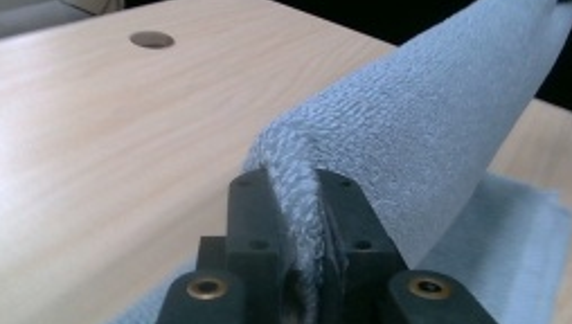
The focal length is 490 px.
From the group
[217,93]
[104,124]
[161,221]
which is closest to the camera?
[161,221]

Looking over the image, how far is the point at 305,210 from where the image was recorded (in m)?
0.097

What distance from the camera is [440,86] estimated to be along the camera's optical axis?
7.50 inches

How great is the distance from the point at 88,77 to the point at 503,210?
0.377 m

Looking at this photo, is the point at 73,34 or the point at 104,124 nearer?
the point at 104,124

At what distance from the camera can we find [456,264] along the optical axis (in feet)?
1.109

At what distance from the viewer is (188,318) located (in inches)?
2.47

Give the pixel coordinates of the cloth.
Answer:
(431, 136)

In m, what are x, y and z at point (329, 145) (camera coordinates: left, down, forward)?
(-0.012, -0.004, 0.134)

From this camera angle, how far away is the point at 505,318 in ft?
1.009

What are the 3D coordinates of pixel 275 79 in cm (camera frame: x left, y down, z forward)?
(1.2, -8.6, 51.6)

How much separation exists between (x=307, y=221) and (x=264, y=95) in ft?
1.296

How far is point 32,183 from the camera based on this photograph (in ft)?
1.022

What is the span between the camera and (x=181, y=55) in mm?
520

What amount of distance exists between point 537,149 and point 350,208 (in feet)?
1.561

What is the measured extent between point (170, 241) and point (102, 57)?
10.34 inches

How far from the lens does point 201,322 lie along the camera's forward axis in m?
0.062

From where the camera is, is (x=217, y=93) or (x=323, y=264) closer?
(x=323, y=264)
